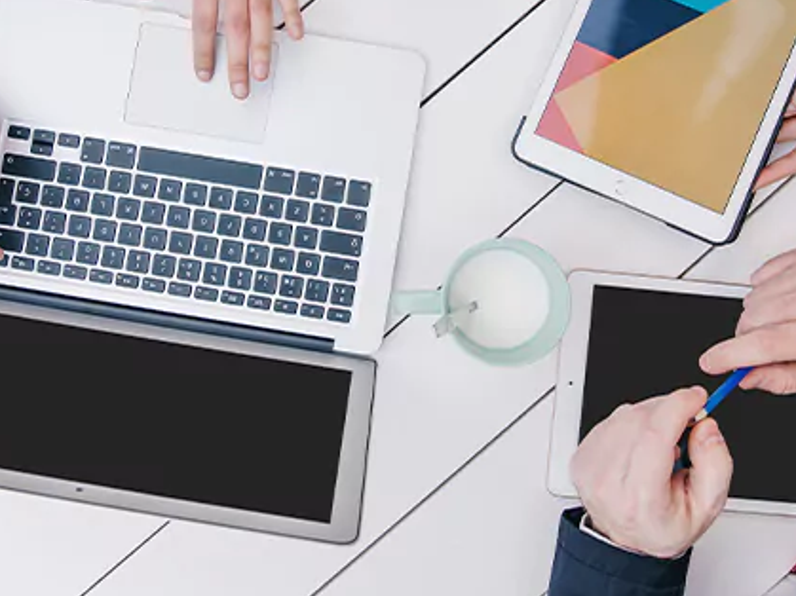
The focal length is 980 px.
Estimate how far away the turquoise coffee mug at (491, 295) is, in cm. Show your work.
Edges: (391, 301), (570, 301)
Real span ≈ 15.9 cm
Span in the image = 570 - 391 = 179 px
Depth = focal length · real span / span in the image = 980 · 15.9 / 179 = 87.1 cm
